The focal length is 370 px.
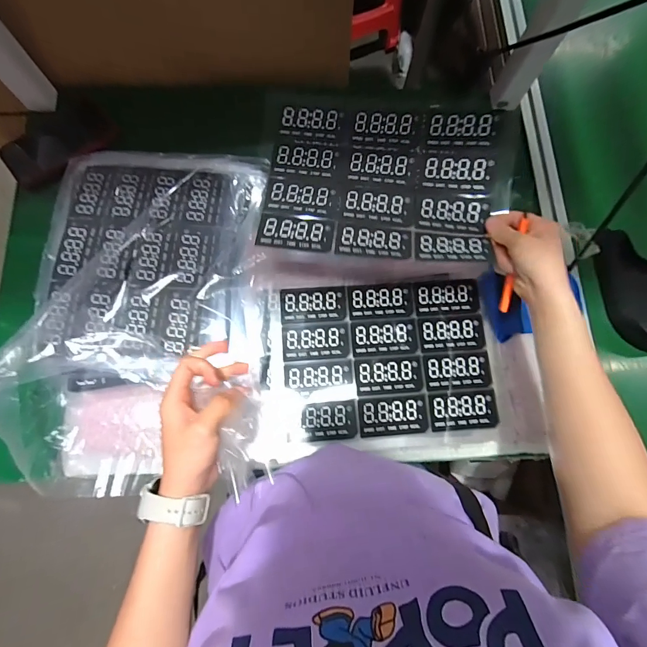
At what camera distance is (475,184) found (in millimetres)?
451

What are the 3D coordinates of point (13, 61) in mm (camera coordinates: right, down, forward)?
(-424, -359, 506)

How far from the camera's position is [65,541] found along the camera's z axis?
1440 millimetres

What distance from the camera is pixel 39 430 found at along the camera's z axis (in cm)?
45.3

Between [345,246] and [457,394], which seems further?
[457,394]

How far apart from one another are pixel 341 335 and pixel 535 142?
46.5 centimetres

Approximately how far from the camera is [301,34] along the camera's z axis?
0.67 meters

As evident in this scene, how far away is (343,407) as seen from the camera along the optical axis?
47.9 cm

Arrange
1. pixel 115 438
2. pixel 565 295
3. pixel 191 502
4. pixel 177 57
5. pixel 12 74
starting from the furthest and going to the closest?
pixel 177 57 > pixel 12 74 > pixel 115 438 > pixel 565 295 > pixel 191 502

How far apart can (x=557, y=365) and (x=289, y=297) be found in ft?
1.08

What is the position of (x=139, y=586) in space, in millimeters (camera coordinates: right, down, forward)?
(-151, 216, 301)

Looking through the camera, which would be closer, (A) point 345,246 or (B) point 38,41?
(A) point 345,246

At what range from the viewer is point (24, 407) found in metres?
0.45

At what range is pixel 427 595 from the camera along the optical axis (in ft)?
0.69

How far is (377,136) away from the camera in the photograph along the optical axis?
1.530 ft

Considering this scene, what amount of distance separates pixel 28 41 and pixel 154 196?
285mm

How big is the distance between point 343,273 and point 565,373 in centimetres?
29.0

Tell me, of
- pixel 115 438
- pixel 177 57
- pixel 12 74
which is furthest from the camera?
pixel 177 57

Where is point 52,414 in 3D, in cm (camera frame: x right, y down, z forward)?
(-33.7, 11.4, 45.9)

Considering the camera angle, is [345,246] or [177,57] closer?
[345,246]

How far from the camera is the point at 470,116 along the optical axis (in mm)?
447

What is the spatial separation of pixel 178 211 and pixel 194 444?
0.35 metres

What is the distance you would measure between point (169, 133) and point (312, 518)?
0.56 metres
